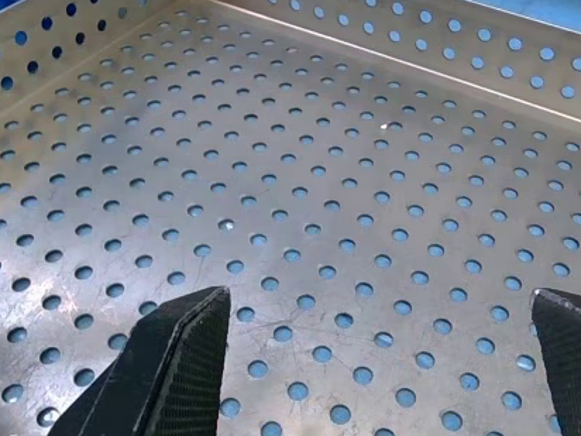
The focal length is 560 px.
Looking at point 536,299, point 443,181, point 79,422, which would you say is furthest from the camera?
point 443,181

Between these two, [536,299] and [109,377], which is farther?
[536,299]

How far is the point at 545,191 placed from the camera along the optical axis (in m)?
0.223

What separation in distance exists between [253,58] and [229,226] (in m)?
0.113

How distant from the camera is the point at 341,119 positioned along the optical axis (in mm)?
256

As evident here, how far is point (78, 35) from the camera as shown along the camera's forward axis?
11.33 inches

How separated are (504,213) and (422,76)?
92 mm

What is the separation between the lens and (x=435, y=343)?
175 millimetres

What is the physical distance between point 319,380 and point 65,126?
0.167m

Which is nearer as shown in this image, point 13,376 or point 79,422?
point 79,422

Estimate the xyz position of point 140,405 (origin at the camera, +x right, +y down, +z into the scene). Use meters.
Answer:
(-0.018, 0.022, 0.064)

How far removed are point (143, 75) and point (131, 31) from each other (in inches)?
1.65

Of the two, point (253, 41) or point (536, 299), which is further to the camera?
point (253, 41)

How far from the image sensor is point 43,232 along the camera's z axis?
0.699 feet

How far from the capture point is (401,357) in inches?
6.78

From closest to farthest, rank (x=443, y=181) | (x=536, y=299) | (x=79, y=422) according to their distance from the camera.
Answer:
(x=79, y=422), (x=536, y=299), (x=443, y=181)

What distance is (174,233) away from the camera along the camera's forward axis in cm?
21.5

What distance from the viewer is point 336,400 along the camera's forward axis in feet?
0.536

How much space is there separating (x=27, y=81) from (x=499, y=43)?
218mm

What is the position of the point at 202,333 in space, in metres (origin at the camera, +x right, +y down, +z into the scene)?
(-0.013, 0.018, 0.085)

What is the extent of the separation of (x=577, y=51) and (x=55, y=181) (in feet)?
0.749

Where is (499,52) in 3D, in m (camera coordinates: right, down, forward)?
(0.097, -0.076, 0.257)

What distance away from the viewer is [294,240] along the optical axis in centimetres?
20.8
